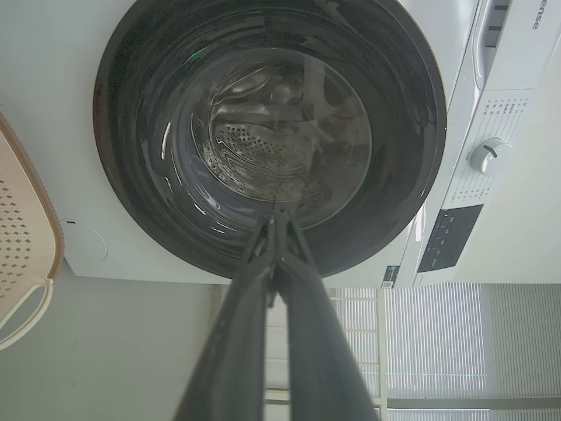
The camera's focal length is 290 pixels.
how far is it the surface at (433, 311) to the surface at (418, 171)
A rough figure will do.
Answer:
166 centimetres
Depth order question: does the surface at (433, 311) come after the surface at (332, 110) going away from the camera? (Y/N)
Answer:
Y
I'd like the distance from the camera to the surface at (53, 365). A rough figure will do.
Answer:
63 centimetres
